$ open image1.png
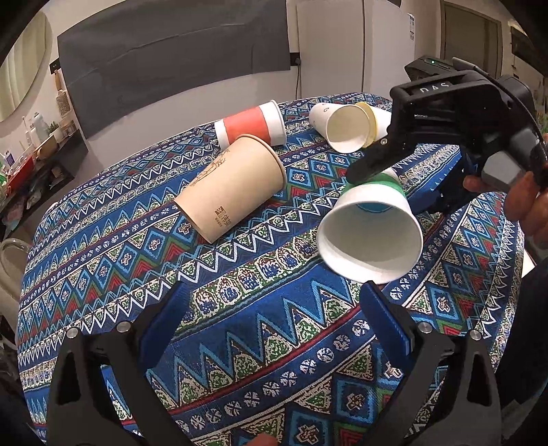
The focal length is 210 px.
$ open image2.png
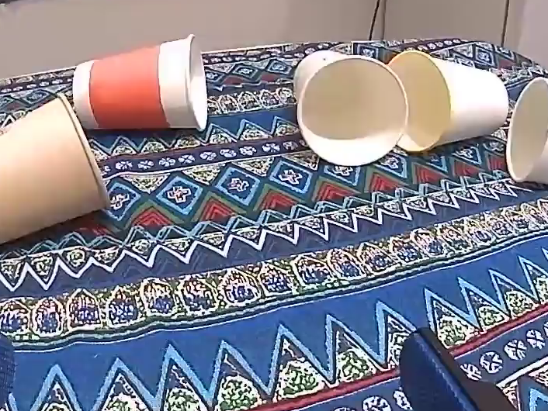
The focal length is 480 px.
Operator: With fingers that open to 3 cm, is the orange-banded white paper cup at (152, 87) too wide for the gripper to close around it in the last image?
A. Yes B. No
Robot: A
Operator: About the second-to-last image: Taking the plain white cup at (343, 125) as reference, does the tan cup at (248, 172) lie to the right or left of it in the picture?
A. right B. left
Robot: B
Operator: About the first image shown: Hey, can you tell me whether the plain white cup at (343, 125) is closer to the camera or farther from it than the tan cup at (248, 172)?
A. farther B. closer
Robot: A
